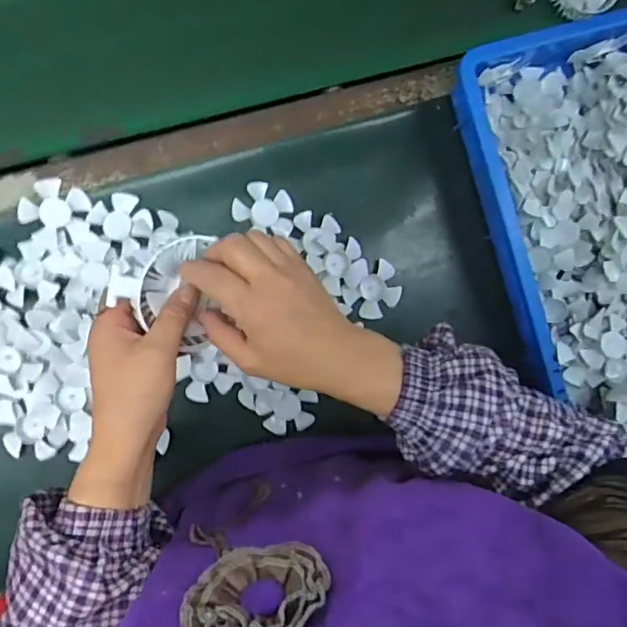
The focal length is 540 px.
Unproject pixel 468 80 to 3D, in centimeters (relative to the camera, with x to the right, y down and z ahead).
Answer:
(17.9, -26.9, 62.3)

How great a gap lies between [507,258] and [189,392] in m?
0.42

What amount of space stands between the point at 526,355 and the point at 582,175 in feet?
0.79

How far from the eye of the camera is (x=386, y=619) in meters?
0.26

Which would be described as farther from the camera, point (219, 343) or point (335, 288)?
point (335, 288)

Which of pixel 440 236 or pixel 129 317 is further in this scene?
pixel 440 236

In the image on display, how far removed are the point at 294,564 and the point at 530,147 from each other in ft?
1.90

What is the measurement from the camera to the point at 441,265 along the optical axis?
69.6 cm

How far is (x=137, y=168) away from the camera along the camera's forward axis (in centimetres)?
63.0

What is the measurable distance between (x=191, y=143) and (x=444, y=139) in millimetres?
316

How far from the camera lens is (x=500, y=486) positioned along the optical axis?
39.5 centimetres

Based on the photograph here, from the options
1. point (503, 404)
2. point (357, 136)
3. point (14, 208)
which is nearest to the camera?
point (503, 404)

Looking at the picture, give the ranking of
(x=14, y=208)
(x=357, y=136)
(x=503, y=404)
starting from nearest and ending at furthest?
1. (x=503, y=404)
2. (x=14, y=208)
3. (x=357, y=136)

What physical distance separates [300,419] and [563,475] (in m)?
0.35

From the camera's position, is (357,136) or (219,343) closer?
(219,343)

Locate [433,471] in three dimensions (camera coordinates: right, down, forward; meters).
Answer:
(0.088, 0.116, 0.395)

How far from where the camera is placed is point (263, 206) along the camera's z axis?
646 mm

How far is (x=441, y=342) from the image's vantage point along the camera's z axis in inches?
16.66

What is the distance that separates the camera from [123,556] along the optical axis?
363 mm

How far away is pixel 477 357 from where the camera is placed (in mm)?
403

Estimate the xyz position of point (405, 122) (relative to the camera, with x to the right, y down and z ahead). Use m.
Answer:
(0.117, -0.243, 0.686)

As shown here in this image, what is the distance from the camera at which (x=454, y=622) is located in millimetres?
256

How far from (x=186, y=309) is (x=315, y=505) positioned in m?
0.17
